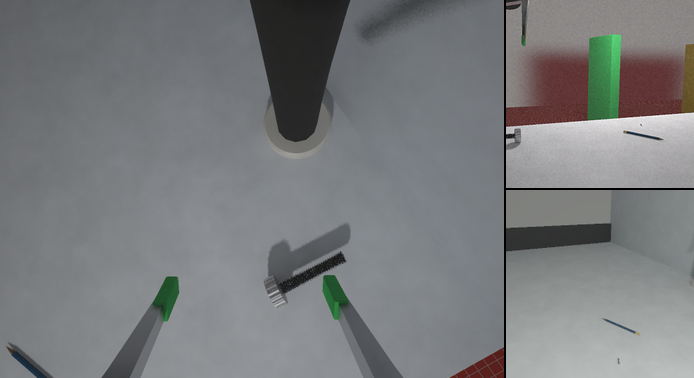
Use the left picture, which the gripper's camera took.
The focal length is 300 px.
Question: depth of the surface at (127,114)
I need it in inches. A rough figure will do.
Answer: 18 inches.

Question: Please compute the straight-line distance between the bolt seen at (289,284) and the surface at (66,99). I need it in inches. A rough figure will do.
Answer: 17 inches.

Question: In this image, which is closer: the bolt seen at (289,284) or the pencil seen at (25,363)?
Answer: The bolt.

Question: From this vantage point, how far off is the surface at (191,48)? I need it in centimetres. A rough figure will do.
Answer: 46 centimetres.

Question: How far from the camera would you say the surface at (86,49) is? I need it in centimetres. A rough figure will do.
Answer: 48 centimetres.

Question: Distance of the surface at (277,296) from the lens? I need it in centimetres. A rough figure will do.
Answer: 36 centimetres.

